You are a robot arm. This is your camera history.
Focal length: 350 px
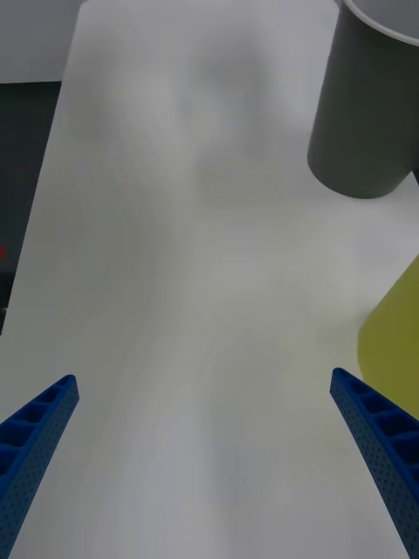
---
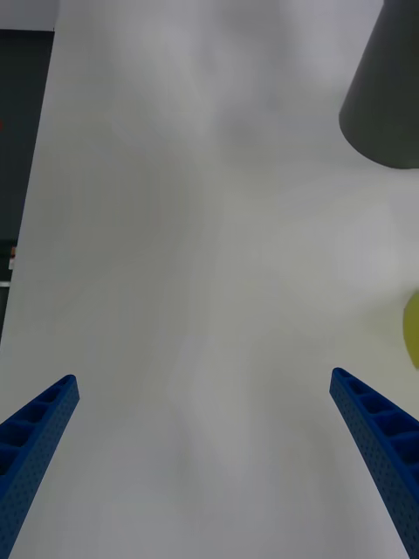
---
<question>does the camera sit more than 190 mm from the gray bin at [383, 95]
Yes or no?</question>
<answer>yes</answer>
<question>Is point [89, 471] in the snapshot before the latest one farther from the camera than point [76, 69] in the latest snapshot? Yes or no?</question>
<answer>no</answer>
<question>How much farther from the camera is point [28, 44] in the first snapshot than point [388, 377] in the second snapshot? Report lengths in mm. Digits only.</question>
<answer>1380</answer>
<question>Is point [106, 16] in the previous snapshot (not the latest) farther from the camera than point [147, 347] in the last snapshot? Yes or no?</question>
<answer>yes</answer>
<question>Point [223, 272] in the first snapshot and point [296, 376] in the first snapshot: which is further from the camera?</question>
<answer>point [223, 272] in the first snapshot</answer>
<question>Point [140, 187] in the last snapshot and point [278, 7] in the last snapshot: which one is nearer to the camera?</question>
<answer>point [140, 187] in the last snapshot</answer>
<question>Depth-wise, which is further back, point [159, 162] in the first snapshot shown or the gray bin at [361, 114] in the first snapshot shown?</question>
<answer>point [159, 162] in the first snapshot shown</answer>
